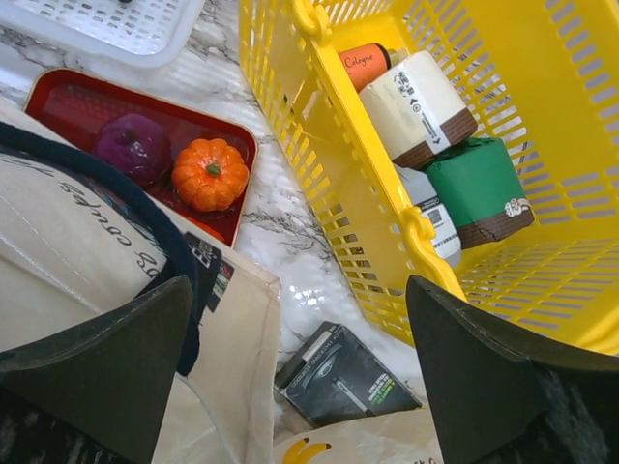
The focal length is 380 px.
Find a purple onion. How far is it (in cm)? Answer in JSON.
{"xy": [132, 142], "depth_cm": 37.1}
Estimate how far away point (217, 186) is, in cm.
39.6
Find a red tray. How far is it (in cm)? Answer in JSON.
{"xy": [72, 101], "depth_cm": 41.0}
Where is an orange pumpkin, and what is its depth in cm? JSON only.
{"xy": [211, 173], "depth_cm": 39.5}
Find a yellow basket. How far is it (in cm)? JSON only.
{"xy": [532, 65], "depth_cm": 42.8}
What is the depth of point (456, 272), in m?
0.516
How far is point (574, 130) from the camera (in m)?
0.418
